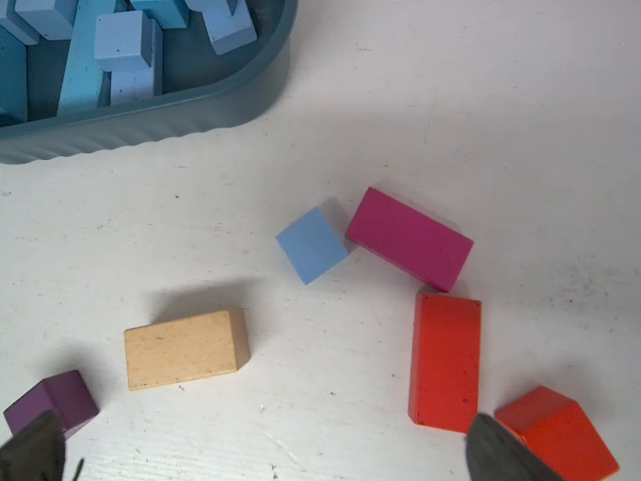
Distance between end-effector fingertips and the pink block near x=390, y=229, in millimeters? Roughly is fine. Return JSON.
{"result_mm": 138}
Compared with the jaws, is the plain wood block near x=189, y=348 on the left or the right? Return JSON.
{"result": "left"}
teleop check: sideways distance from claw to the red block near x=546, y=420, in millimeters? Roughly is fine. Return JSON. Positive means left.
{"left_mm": -124}
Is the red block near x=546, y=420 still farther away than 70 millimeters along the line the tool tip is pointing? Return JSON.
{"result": false}
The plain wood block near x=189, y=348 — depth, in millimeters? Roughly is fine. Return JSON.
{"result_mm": 198}
